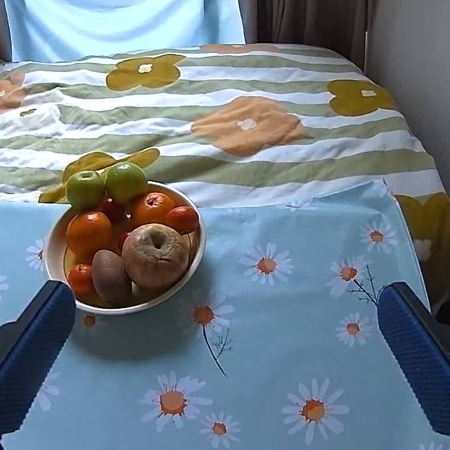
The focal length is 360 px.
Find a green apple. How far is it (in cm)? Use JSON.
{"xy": [86, 186], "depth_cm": 42.3}
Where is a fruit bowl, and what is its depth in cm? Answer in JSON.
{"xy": [57, 258], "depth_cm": 40.9}
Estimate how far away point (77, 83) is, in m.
1.140
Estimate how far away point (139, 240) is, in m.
0.363
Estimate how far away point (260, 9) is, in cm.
142.9
